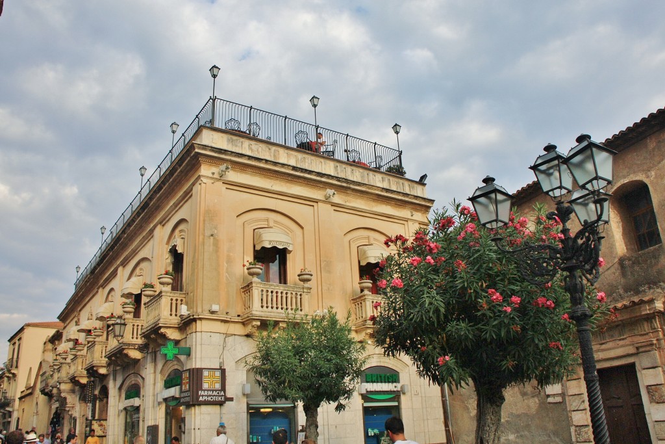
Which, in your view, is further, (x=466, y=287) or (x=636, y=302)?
(x=636, y=302)

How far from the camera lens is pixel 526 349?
943 cm

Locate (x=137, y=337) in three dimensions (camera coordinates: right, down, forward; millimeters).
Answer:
(-6167, 3653, 18328)

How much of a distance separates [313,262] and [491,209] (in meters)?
10.4

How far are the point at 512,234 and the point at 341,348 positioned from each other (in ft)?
16.3

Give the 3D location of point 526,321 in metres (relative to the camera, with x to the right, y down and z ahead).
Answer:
(3.11, 1.59, 9.30)

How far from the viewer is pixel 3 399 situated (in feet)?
168

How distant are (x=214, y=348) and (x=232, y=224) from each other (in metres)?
3.66

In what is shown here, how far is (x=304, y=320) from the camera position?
50.1 feet

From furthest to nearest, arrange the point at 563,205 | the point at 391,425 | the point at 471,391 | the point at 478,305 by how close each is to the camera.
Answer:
the point at 471,391 → the point at 478,305 → the point at 563,205 → the point at 391,425

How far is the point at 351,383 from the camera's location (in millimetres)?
14641

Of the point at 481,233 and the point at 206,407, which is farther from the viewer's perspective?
the point at 206,407

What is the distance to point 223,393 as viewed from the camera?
48.1 feet

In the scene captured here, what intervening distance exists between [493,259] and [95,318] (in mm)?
20325

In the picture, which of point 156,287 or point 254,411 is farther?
point 156,287

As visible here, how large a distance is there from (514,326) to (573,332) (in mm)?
2044

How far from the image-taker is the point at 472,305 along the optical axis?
9.88 metres

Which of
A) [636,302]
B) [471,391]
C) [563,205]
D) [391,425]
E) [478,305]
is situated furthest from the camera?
[471,391]

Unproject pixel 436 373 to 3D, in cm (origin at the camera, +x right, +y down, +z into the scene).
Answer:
(200, 291, 1116)

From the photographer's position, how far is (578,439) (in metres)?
14.0

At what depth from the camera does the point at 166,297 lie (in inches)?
620

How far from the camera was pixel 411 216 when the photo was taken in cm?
2105

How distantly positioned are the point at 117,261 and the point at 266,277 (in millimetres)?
10776
